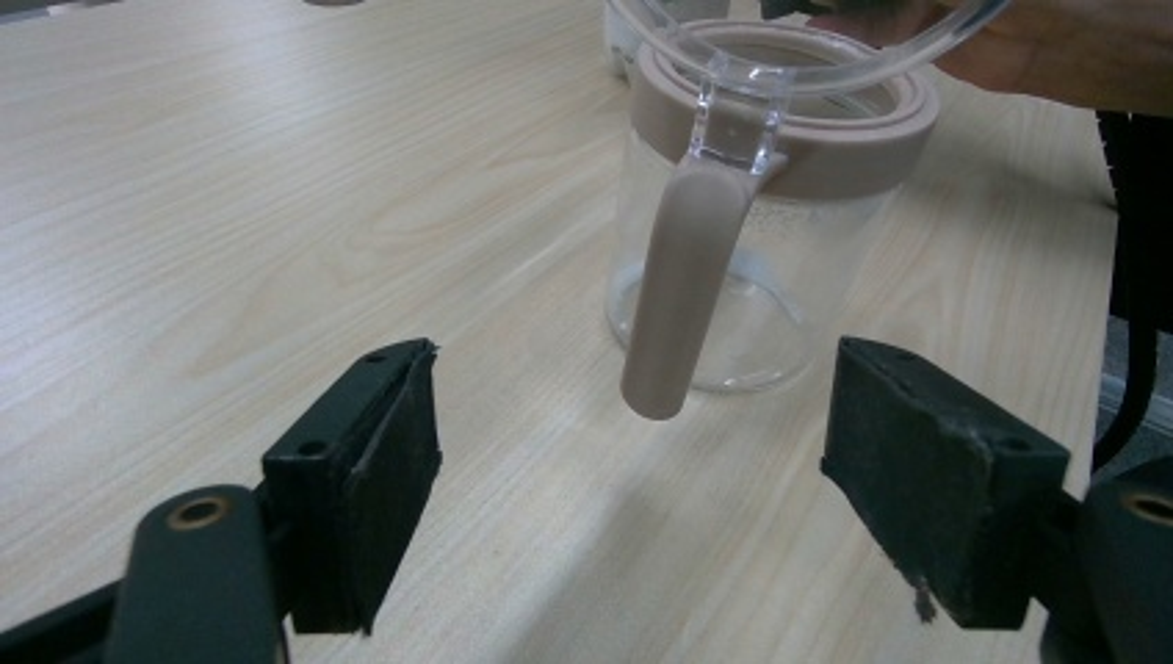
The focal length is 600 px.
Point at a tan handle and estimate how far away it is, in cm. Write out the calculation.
Location: (706, 200)
Edges: (646, 276), (714, 300)
Apparent size = sqrt((714 - 646)^2 + (300 - 276)^2) = 72 px
Physical size ≈ 1.6 cm
Depth = focal length * physical size / apparent size = 600 * 1.6 / 72 = 13.3 cm
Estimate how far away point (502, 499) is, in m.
0.166
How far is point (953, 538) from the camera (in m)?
0.073
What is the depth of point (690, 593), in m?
0.152
